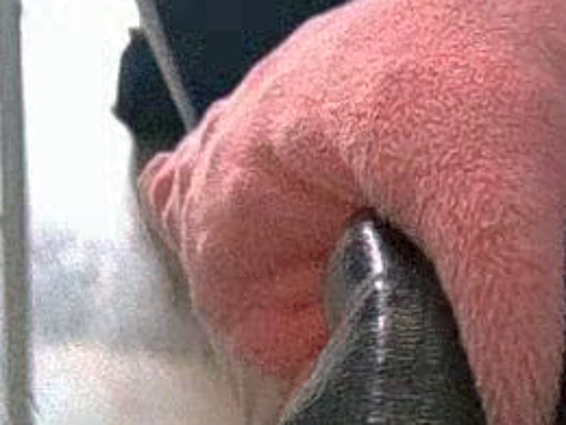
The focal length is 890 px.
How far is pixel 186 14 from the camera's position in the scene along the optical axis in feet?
2.955

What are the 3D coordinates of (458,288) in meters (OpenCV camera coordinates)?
(0.013, 0.006, 0.066)

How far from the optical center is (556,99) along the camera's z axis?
0.258 feet

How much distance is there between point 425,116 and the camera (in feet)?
0.253

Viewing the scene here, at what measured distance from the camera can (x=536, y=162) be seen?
0.072m

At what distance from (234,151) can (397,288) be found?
4.9cm

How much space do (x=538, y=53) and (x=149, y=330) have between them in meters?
0.778

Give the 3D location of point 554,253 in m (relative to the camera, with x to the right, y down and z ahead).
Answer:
(0.021, 0.003, 0.067)

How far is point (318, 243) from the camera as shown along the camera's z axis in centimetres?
10.3

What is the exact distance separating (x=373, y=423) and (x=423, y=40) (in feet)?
0.141

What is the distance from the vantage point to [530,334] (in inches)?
2.46

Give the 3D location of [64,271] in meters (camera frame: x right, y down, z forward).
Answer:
(-0.212, 0.058, 0.918)

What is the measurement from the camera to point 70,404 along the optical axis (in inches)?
31.03

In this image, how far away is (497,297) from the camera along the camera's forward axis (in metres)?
0.064

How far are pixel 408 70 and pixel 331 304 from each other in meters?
0.023

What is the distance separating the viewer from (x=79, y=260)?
92.6cm

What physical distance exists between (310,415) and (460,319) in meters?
0.013

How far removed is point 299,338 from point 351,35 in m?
0.038
